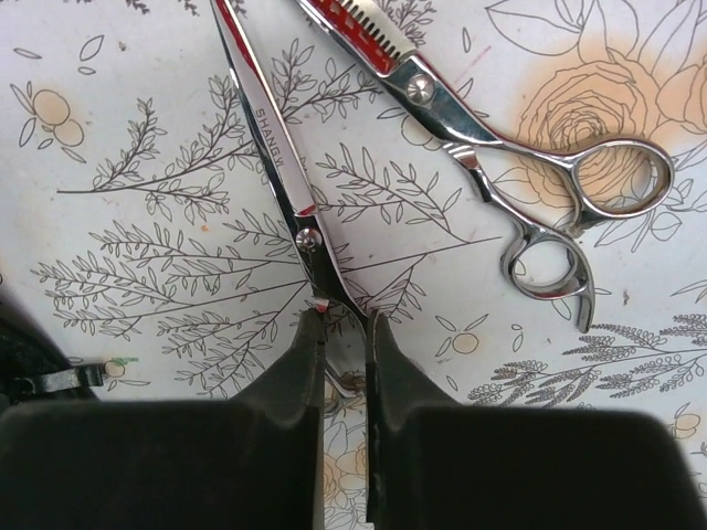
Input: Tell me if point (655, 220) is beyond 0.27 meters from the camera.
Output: no
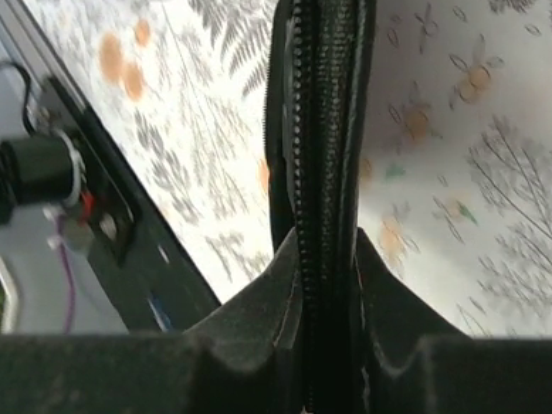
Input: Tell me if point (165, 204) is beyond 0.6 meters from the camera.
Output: no
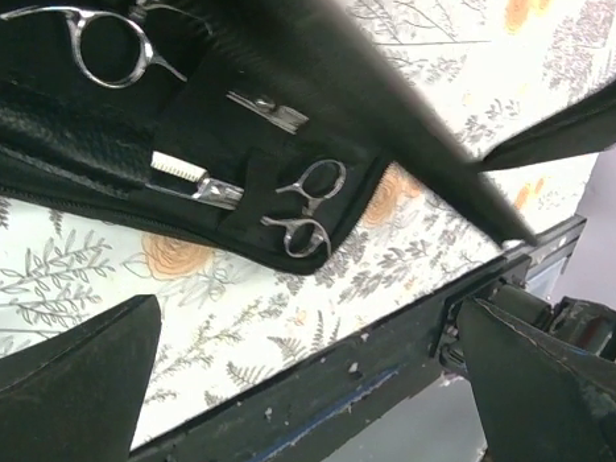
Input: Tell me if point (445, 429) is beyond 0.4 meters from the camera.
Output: yes
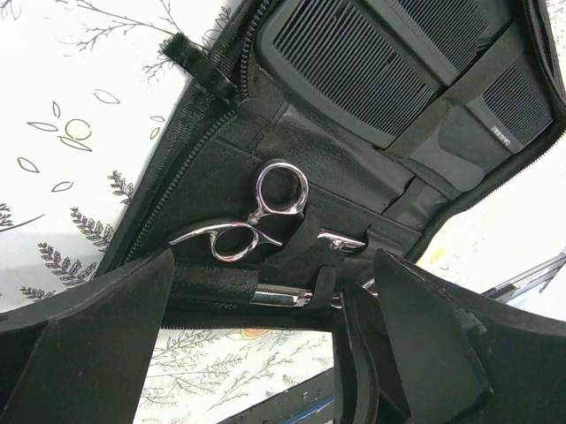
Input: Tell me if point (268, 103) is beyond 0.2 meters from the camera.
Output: no
